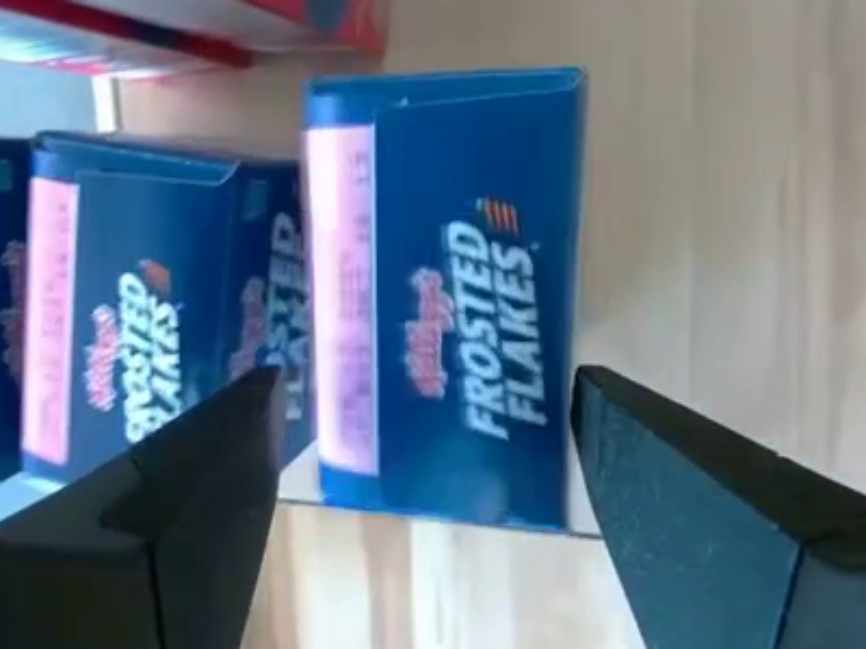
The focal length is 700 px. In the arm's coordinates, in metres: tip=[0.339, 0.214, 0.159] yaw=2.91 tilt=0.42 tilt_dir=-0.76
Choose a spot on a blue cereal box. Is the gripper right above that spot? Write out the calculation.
Blue cereal box: pixel (449, 295)
Where the gripper would land: (439, 400)
Gap right in the image ≈ 0.002 m
Gap up in the image ≈ 0.017 m
Image right, in the arm's axes = (cos(yaw), sin(yaw)) = (cos(2.91), sin(2.91)) = (-0.973, 0.230)
Image up, in the arm's axes = (-sin(yaw), cos(yaw)) = (-0.230, -0.973)
Move = gap right × image right + gap up × image up = 0.002 × (-0.973, 0.230) + 0.017 × (-0.230, -0.973) = (-0.006, -0.016) m
New position = tip + move = (0.339, 0.214) + (-0.006, -0.016) = (0.333, 0.198) m
Distance to move = √((-0.006)² + (-0.016)²) = 0.017 m
Lined up (within 0.02 m)? 0.017 < 0.02, so yes
